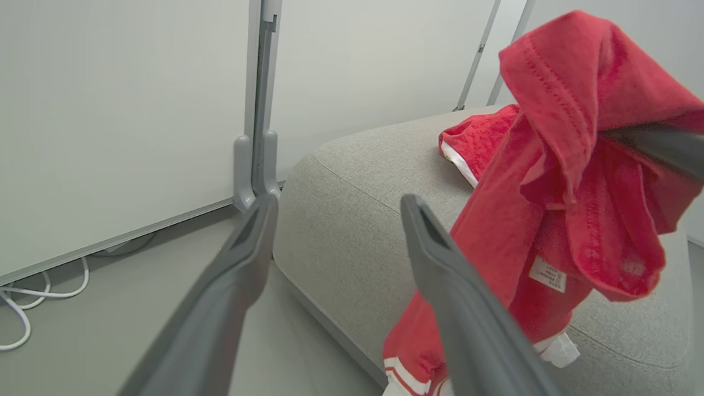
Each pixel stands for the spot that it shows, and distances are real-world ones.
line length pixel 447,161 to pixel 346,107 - 533 mm
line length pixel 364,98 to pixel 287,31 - 364 mm
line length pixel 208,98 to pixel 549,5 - 1227 mm
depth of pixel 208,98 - 641 mm
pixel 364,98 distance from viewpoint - 1005 mm
